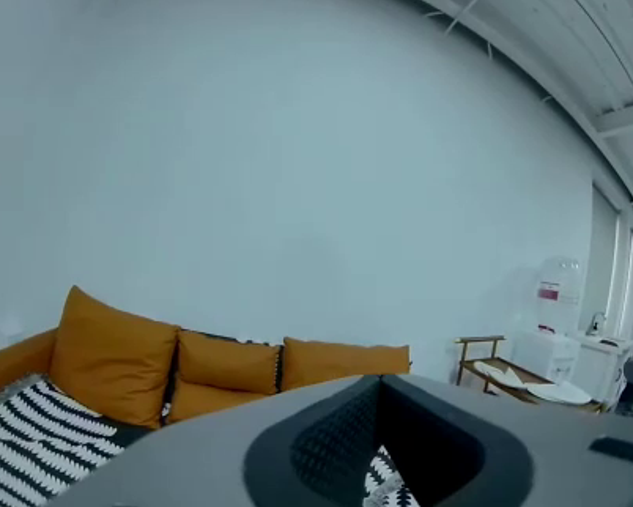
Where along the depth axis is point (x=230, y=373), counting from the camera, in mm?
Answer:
Measured from the camera, point (x=230, y=373) is 760 mm away.
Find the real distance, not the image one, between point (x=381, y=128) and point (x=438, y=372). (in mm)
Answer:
The actual distance between point (x=381, y=128) and point (x=438, y=372) is close to 1296 mm.
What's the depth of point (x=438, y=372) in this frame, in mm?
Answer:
The estimated depth of point (x=438, y=372) from the camera is 1074 mm.
